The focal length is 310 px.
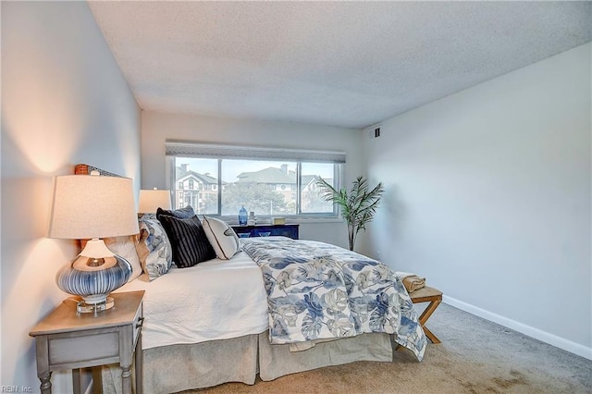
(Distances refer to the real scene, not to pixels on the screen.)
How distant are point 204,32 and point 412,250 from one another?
3.55 metres

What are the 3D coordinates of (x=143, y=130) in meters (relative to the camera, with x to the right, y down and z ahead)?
(-2.10, -0.91, 4.34)

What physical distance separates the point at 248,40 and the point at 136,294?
192 cm

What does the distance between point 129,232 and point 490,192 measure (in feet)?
10.8

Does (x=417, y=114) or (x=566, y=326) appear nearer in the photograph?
(x=566, y=326)

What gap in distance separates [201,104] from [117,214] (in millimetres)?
3037

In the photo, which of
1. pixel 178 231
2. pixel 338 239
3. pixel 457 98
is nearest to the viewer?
pixel 178 231

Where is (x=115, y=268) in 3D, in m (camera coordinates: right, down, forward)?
(-0.80, 0.32, 1.39)

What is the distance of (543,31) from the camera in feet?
7.50

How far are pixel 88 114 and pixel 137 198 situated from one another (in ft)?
7.03

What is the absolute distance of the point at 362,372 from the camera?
2.16m

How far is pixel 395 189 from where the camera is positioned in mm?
4645

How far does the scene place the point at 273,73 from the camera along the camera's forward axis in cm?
304

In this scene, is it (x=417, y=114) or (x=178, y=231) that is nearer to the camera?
(x=178, y=231)

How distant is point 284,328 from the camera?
77.8 inches

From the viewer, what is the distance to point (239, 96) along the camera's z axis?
3.71m

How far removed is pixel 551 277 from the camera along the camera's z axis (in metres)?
2.68

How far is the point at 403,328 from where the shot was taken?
86.0 inches

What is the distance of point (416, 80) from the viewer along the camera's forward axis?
3201 mm

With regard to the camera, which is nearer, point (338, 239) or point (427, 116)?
point (427, 116)

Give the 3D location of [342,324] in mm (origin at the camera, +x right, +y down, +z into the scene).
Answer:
(308, 838, 2068)

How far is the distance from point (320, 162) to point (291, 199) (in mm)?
782

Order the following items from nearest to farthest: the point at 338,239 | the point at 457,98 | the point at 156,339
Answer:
the point at 156,339
the point at 457,98
the point at 338,239
